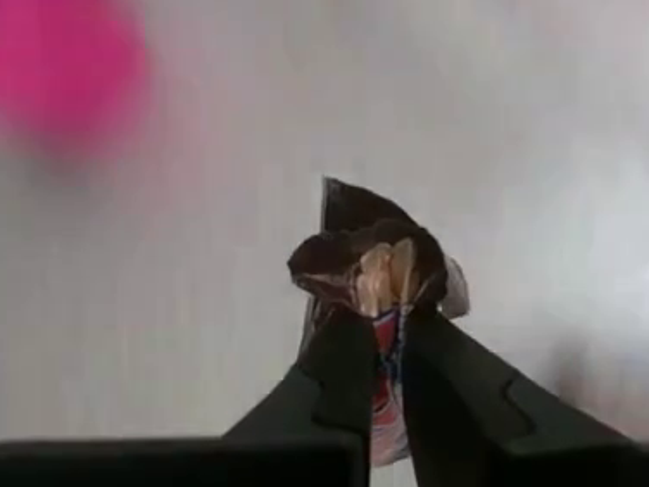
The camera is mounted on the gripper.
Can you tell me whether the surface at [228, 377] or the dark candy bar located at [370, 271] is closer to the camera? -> The closer one is the dark candy bar located at [370, 271].
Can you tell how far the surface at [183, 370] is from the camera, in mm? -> Estimated at 313 millimetres.
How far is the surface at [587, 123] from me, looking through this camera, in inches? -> Looks like 9.2 inches.
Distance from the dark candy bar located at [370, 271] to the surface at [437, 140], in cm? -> They're about 17.8 centimetres apart.
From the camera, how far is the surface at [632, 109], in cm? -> Close to 22.7 centimetres.
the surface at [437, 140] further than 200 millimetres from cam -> Yep.
